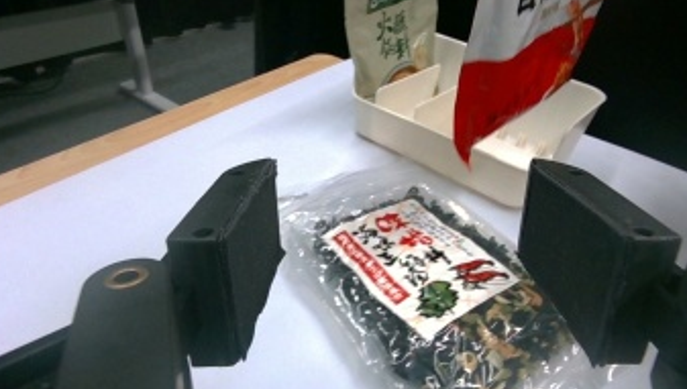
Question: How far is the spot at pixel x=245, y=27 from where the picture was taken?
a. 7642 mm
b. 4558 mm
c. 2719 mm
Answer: c

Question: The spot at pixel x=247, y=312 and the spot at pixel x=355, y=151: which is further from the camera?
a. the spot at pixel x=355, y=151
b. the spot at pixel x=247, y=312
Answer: a

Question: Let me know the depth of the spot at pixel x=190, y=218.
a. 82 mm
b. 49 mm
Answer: a

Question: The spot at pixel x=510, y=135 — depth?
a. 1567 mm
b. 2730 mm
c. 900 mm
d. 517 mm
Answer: d

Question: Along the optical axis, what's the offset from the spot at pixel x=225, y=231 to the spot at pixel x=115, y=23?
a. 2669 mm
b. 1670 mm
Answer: b

